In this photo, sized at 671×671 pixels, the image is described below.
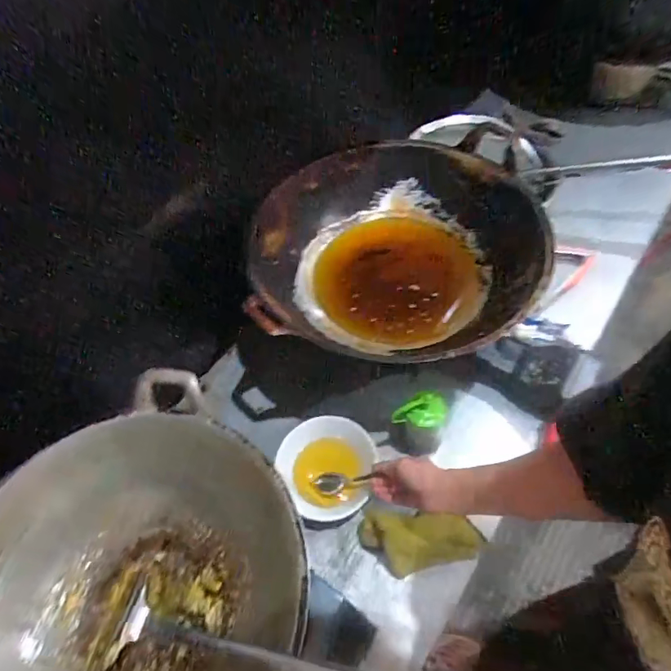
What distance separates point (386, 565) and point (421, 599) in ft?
0.21

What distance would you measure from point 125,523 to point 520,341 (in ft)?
2.16

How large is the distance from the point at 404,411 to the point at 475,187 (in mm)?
442

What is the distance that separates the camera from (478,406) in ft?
2.77

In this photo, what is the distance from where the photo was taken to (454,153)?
2.669 ft

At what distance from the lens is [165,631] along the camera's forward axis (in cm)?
55.1

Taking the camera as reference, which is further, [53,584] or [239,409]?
[239,409]

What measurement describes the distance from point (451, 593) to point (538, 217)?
704mm

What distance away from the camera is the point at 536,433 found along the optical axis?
2.717 feet

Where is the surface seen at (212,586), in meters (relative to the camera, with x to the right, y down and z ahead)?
(-0.146, 0.299, 0.568)

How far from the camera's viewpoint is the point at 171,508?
0.61 m

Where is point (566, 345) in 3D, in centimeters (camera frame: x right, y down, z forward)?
(38.6, 1.7, 79.4)

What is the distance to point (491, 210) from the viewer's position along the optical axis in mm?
904

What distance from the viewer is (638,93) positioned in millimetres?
1101

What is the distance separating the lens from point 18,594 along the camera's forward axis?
1.719 feet

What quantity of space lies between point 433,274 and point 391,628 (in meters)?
0.55

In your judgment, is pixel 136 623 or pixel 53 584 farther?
pixel 53 584

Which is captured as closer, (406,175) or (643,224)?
(406,175)

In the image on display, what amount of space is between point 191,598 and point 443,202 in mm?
744

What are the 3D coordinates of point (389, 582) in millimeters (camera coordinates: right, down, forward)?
(79, 359, 693)

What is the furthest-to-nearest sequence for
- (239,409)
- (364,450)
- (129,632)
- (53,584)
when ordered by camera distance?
1. (239,409)
2. (364,450)
3. (53,584)
4. (129,632)

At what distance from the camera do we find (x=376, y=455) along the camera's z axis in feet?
2.55

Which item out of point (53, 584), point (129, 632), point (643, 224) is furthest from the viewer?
point (643, 224)
